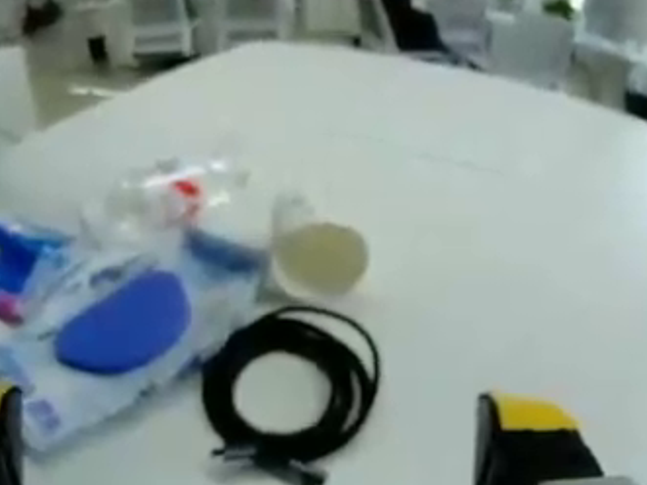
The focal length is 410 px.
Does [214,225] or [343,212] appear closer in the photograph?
[214,225]

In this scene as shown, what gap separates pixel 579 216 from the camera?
1.460ft

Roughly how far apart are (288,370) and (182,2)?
9.700ft

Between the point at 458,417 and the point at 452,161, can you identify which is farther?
the point at 452,161

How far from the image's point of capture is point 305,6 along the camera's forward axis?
4.154 metres

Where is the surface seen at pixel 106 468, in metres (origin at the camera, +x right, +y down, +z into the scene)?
(-0.117, 0.134, 0.190)

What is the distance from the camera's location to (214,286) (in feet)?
0.978

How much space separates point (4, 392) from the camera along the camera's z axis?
75 mm

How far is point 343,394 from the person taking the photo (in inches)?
9.48

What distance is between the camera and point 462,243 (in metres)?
0.388

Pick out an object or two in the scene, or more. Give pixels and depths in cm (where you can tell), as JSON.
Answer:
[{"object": "small cup", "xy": [315, 257], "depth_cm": 29.6}, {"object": "black cable", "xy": [288, 386]}]

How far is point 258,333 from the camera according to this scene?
27.5cm

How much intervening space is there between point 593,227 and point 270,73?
69.2cm

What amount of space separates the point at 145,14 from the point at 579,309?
10.228 ft

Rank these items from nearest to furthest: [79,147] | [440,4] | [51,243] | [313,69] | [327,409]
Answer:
[327,409], [51,243], [79,147], [313,69], [440,4]

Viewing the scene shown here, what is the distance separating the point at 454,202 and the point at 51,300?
408 mm

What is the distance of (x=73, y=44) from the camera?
3757 mm

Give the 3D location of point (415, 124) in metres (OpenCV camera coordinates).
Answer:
(0.150, -0.182, 0.630)
